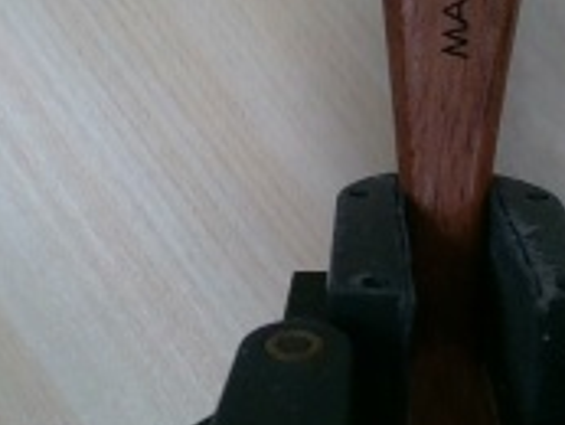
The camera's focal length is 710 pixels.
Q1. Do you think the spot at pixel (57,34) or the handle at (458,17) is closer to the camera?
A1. The handle at (458,17).

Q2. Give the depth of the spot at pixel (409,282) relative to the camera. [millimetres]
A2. About 75 millimetres.

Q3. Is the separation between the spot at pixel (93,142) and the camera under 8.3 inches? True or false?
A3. True.

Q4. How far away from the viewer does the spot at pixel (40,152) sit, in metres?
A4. 0.142 metres from the camera.

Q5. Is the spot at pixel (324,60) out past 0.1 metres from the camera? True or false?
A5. True.

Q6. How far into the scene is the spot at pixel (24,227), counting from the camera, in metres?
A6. The camera is 0.142 metres from the spot at pixel (24,227).

